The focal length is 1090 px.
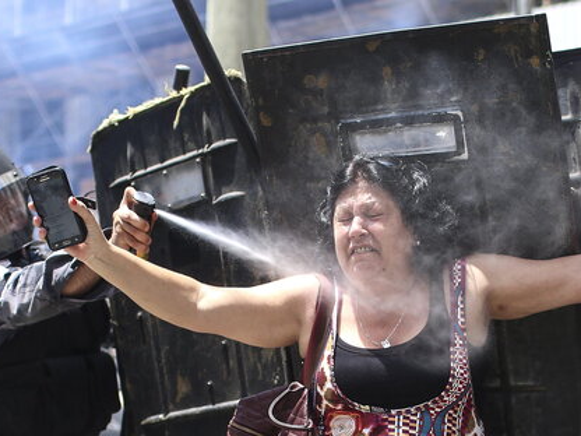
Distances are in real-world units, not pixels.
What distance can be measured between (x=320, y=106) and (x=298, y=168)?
23 centimetres

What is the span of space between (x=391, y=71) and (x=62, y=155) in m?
29.3

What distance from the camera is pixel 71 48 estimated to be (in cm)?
3113

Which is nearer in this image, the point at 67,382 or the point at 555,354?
the point at 555,354

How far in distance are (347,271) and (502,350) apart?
632 mm

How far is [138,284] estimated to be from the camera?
3.48m

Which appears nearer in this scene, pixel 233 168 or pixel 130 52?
pixel 233 168

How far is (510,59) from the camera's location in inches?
144

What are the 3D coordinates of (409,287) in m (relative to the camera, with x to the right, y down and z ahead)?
(0.40, 0.23, 3.61)

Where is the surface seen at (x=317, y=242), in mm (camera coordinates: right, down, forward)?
(95, 85, 3780)

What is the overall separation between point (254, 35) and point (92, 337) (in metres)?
2.90

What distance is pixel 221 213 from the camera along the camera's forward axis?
3.96 metres

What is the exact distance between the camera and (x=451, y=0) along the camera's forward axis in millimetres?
25594

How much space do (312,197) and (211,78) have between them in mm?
538

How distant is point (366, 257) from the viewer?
3517 mm

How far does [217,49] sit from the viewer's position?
705cm

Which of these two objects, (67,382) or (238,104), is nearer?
(238,104)

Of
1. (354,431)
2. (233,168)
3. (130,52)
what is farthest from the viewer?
(130,52)

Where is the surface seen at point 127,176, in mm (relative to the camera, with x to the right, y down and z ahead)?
(-642, -163, 4294)

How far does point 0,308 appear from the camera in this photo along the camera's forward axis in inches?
163

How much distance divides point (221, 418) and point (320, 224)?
2.87 feet

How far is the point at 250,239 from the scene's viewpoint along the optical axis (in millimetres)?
3908

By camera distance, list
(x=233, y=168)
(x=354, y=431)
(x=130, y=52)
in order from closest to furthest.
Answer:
(x=354, y=431) < (x=233, y=168) < (x=130, y=52)
